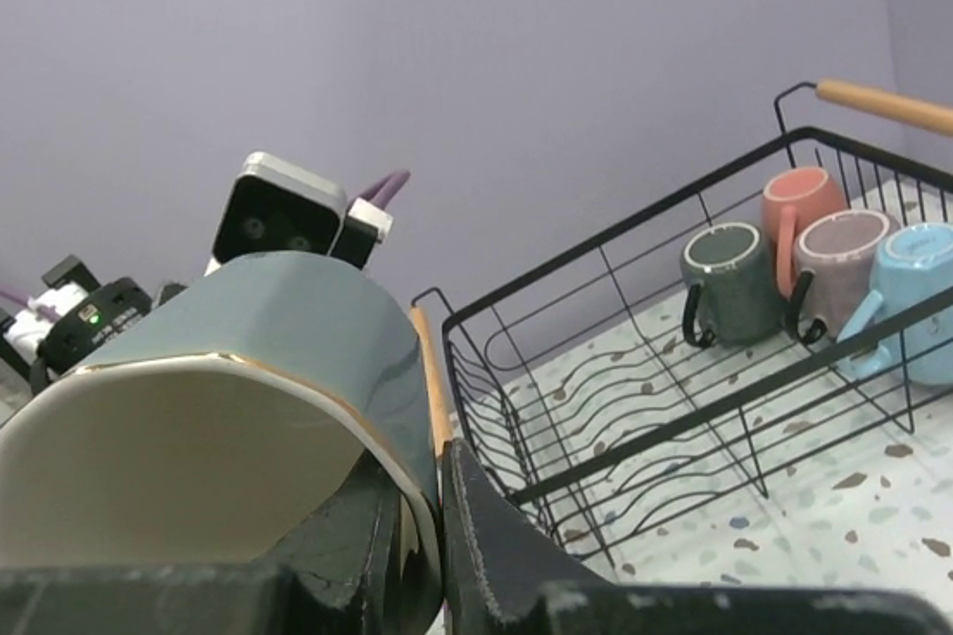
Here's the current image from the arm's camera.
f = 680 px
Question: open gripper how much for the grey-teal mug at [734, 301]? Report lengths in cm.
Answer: 8 cm.

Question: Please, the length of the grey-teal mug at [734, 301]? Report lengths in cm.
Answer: 12 cm.

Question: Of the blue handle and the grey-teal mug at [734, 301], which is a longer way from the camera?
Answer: The grey-teal mug.

